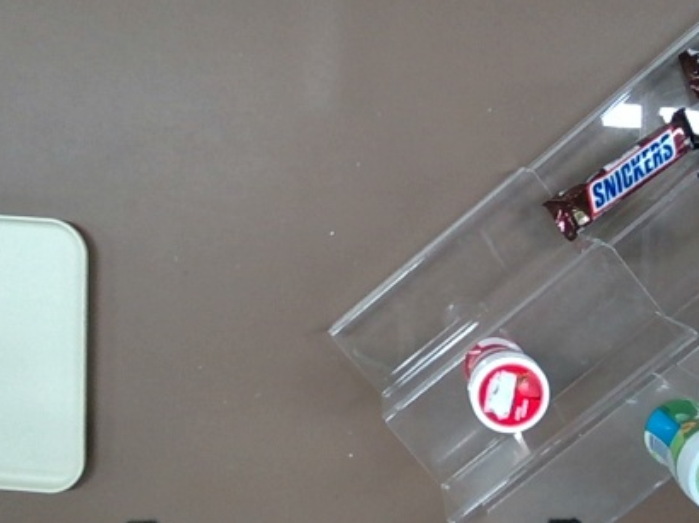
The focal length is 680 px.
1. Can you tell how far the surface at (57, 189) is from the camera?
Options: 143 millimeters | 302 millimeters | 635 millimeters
635 millimeters
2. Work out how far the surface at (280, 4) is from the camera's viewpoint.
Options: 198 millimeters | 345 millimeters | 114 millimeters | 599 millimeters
599 millimeters
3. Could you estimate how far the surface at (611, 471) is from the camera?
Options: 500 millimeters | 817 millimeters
500 millimeters
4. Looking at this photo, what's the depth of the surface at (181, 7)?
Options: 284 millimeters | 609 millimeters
609 millimeters
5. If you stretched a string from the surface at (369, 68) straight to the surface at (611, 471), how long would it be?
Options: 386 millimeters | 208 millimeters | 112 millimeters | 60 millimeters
386 millimeters
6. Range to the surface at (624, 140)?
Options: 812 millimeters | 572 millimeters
572 millimeters
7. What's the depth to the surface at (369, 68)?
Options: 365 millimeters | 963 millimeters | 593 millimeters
593 millimeters
